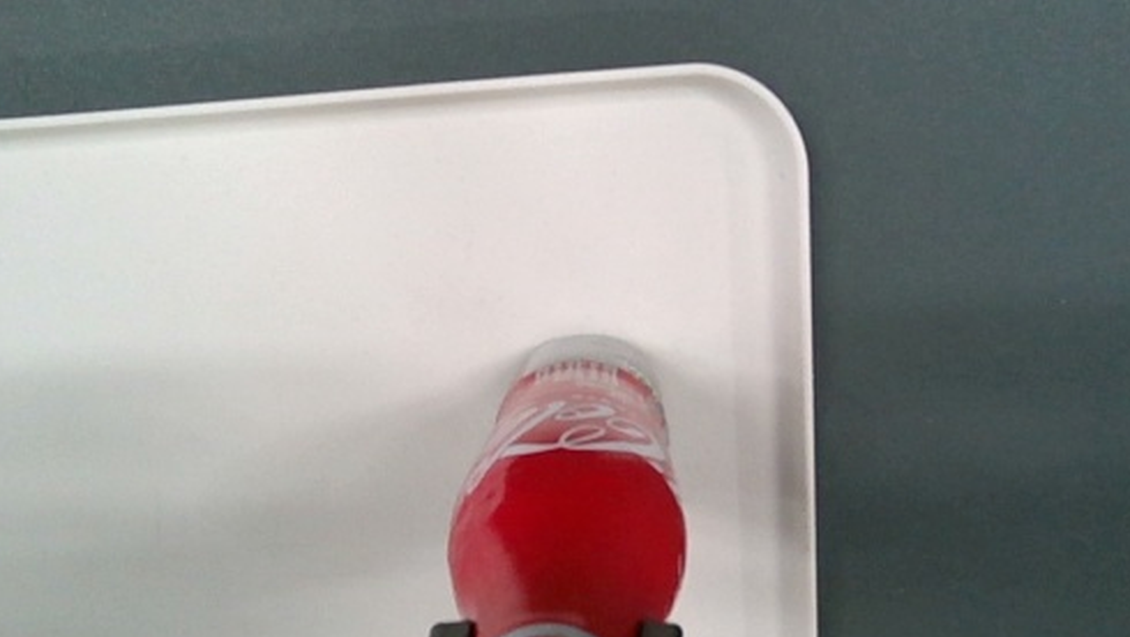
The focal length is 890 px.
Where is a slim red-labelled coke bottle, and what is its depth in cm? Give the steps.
Pixel: (563, 506)
Opposite edges: (466, 616), (665, 616)
Size in pixels = 665 - 466 = 199 px
Actual size ≈ 3.5 cm
Depth = focal length · actual size / size in pixels = 890 · 3.5 / 199 = 15.7 cm
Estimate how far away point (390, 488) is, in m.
0.307
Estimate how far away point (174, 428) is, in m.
0.302
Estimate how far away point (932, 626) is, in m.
0.325
